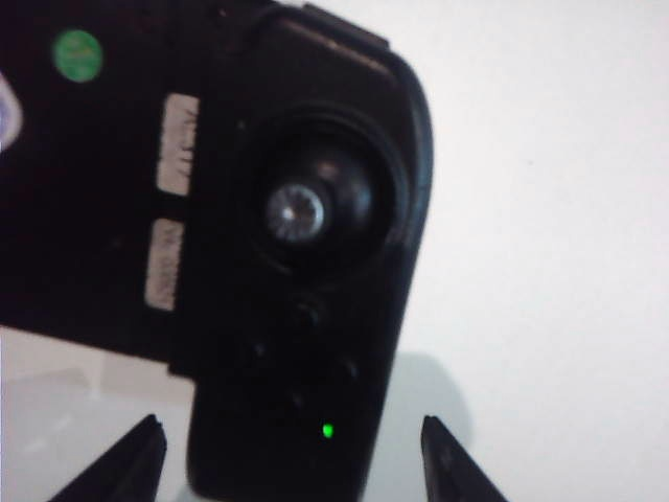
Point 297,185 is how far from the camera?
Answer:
3.3 in.
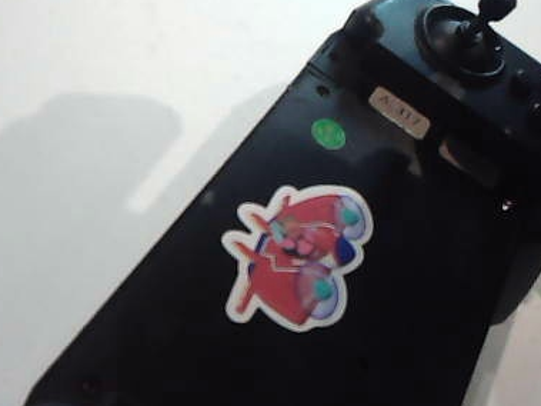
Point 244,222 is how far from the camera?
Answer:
6.1 in.
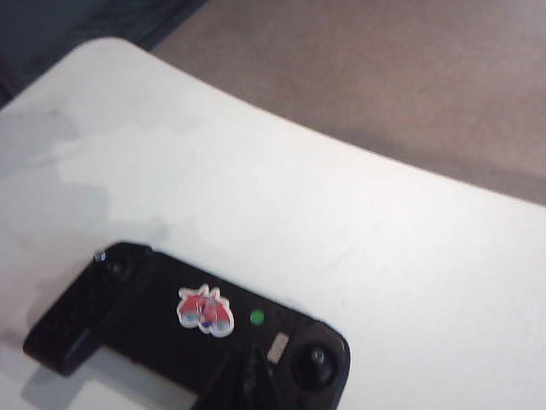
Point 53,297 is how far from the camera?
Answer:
14.6 in.
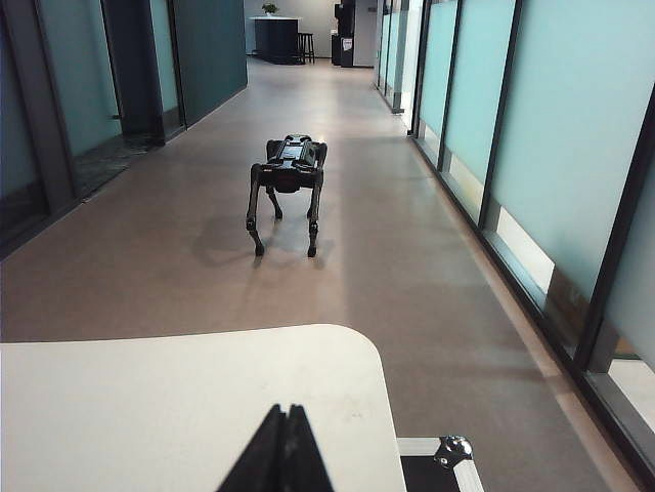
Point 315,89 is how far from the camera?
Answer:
245.4 in.
